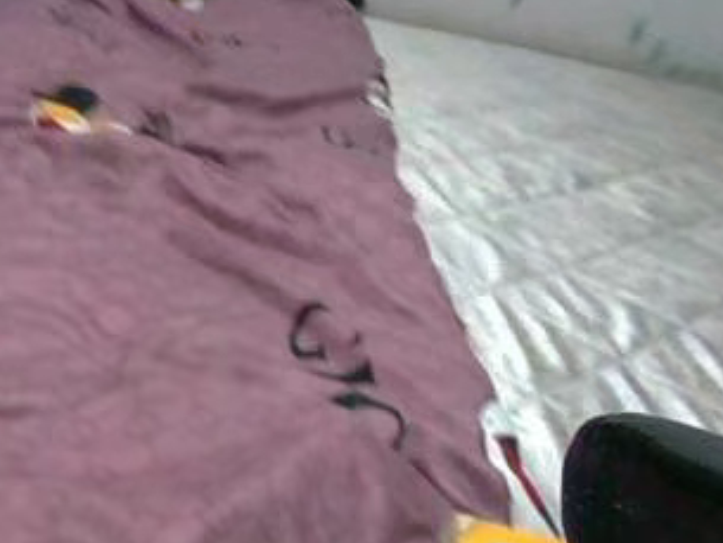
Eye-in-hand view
Operator: Which lies at the greater depth: the spot at pixel (302,264) or the spot at pixel (221,141)?
Robot: the spot at pixel (221,141)
Operator: What depth does the camera see the spot at pixel (79,534) at?
Robot: approx. 25.8 centimetres
Operator: From where the camera is, is the spot at pixel (96,77) the more distant one compared to the spot at pixel (17,209)? Reply YES or NO.
Robot: YES
Operator: So how far is the spot at pixel (302,264) from the spot at pixel (96,77)?
Robot: approx. 32.7 centimetres
Operator: please estimate depth for the spot at pixel (216,394)
Robot: approx. 36.2 centimetres
